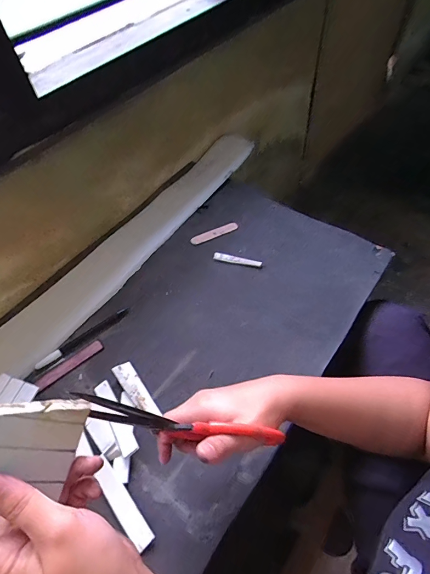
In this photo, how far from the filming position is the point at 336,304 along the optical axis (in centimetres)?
51.1

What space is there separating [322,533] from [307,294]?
35.0cm

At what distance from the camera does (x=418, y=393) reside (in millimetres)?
366

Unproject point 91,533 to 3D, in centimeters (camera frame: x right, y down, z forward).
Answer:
(-7.4, 14.8, 20.3)

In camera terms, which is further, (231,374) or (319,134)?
(319,134)

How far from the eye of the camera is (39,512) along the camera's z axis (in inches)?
7.90

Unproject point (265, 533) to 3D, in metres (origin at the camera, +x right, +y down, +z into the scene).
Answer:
(0.081, 0.392, 0.540)

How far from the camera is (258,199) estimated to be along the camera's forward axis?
0.658m

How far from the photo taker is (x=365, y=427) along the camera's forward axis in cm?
35.4

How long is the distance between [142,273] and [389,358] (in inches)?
15.90

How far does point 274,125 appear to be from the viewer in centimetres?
119.4

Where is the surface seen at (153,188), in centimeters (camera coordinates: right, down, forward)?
(-12.5, -20.1, 69.2)

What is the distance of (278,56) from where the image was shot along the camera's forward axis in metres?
0.879

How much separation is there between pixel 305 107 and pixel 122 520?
3.802ft

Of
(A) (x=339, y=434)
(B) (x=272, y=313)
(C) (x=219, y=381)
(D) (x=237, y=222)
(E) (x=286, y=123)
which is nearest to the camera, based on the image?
(A) (x=339, y=434)

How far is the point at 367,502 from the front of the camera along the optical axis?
441 millimetres

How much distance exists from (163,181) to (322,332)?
0.442 m

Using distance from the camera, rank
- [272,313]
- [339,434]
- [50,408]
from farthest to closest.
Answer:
[272,313], [339,434], [50,408]

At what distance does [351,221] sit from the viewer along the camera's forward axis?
1.450 m

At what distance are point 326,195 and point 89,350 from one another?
47.43 inches

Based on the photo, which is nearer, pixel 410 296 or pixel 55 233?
pixel 55 233

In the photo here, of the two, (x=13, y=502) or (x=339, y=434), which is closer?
(x=13, y=502)

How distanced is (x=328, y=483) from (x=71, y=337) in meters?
0.474
